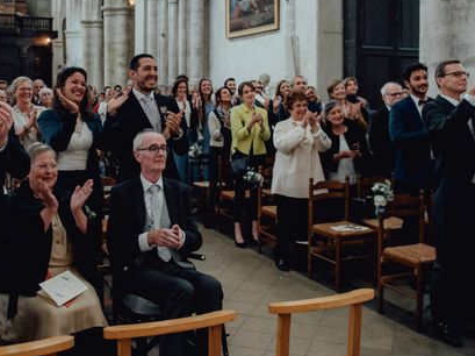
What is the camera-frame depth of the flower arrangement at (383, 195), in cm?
510.5
